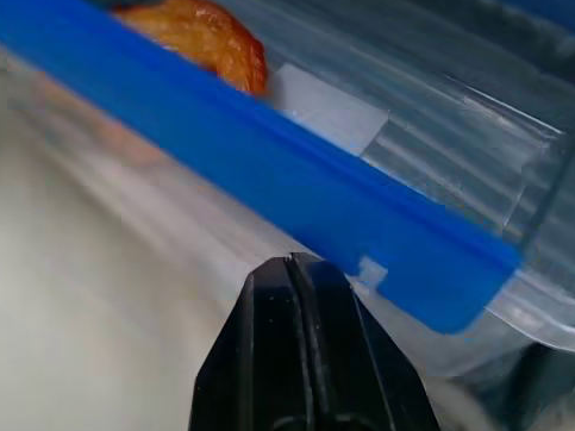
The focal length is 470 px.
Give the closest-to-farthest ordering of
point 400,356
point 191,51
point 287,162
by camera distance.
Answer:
1. point 400,356
2. point 287,162
3. point 191,51

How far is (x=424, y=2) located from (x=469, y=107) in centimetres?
6.5

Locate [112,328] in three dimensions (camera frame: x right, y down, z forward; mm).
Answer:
(-66, 42, 171)

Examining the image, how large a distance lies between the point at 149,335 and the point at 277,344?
4.76 inches

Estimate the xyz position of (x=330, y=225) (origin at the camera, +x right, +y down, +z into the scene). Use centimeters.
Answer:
(0.8, 0.2, 9.4)

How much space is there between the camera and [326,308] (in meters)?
0.071

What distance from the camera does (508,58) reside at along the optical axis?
232 millimetres

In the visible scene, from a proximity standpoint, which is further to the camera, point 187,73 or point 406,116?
point 406,116

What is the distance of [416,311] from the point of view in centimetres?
9.3

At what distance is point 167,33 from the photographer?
0.189 meters

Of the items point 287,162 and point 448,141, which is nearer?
point 287,162

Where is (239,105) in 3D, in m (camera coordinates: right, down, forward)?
(-0.009, -0.021, 0.092)

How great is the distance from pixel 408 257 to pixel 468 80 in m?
0.168

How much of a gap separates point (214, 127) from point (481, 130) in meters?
0.150

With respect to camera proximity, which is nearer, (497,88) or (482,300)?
(482,300)

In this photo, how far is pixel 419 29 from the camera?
9.76 inches

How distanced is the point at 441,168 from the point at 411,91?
4.7 cm

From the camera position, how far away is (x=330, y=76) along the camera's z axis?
0.725ft

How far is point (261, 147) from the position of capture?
9.4 cm

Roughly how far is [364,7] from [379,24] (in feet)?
0.047

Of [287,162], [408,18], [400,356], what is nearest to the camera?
[400,356]

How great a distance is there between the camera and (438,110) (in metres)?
0.215

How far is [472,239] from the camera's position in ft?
0.261
